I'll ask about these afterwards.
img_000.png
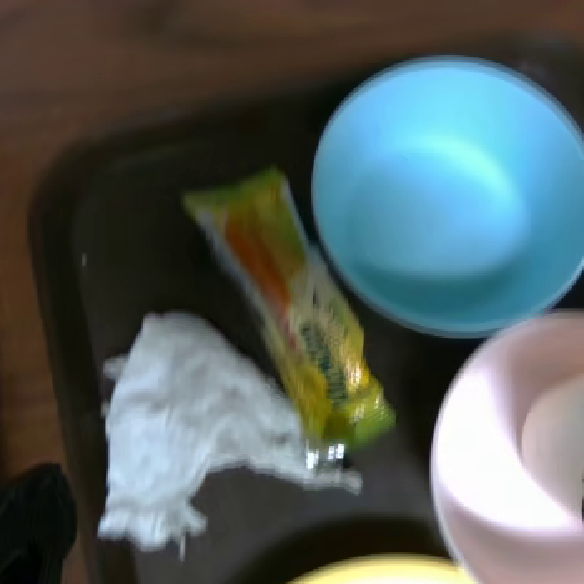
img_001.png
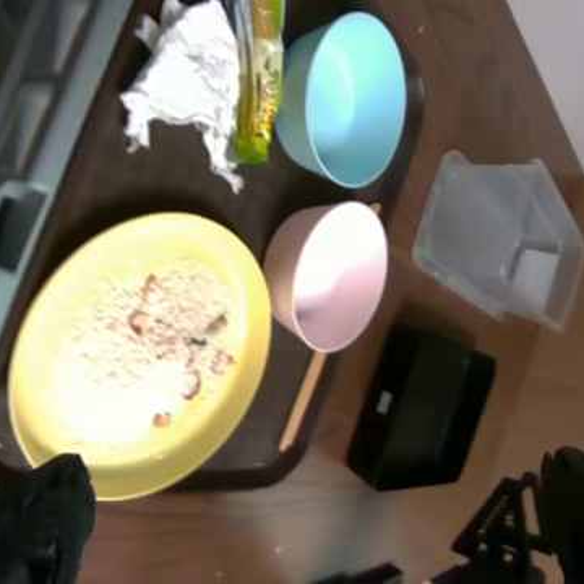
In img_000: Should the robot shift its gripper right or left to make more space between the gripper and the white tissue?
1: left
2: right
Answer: 2
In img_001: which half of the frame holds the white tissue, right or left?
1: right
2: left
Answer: 2
